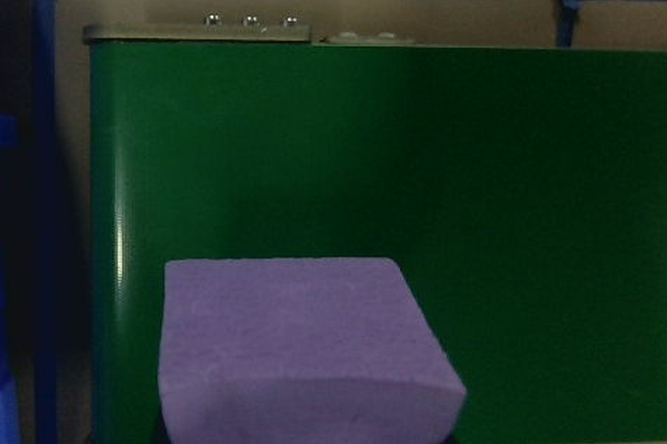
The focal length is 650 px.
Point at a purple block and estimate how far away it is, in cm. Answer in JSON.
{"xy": [309, 382], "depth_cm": 12.3}
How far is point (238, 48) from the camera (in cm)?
22.6
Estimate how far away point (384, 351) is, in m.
0.130
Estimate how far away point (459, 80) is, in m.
0.231
